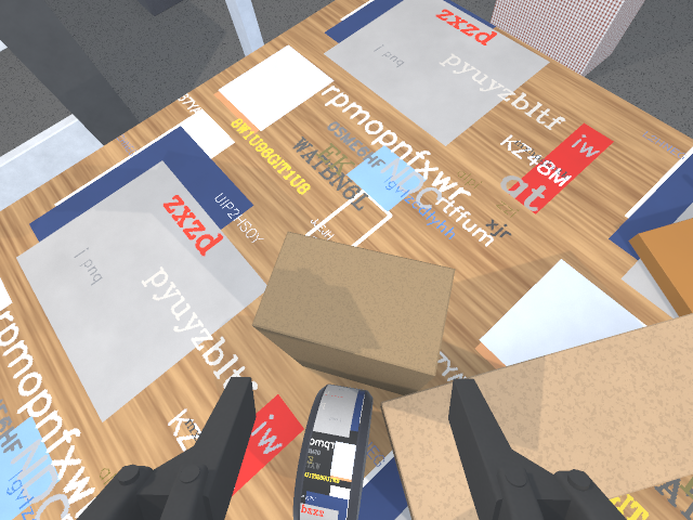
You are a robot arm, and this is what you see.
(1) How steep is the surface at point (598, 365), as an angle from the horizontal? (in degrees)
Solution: 0 deg.
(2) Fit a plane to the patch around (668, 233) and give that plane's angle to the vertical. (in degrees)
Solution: 90 deg.
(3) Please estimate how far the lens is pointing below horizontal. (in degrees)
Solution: 66 deg.
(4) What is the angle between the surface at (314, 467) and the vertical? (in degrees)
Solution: 86 deg.
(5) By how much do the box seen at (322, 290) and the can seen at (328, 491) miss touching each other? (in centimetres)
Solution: 0.7 centimeters.
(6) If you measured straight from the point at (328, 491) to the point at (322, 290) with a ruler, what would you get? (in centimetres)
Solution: 10.7 centimeters.
